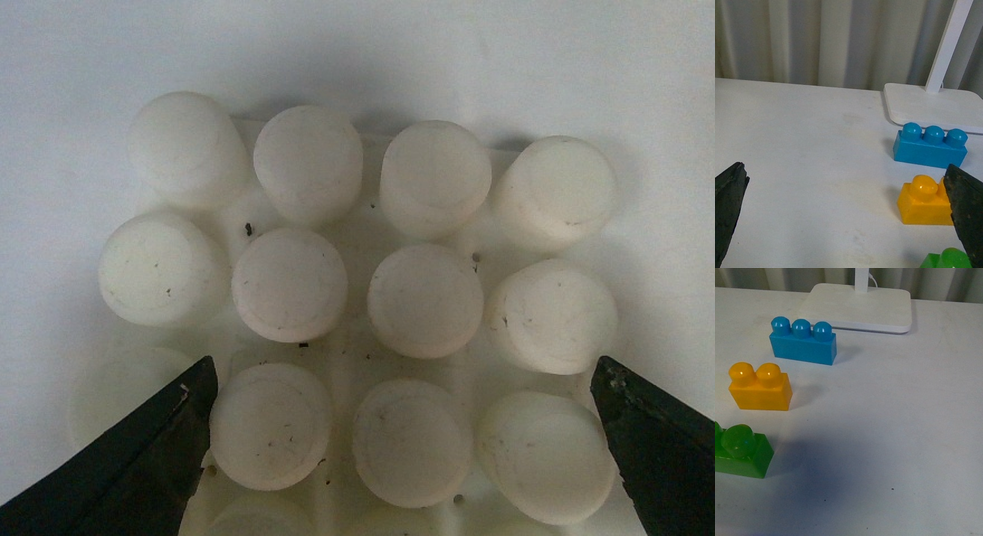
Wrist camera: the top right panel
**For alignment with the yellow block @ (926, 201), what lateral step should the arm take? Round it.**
right: 11 centimetres

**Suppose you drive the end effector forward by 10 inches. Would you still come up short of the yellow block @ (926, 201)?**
no

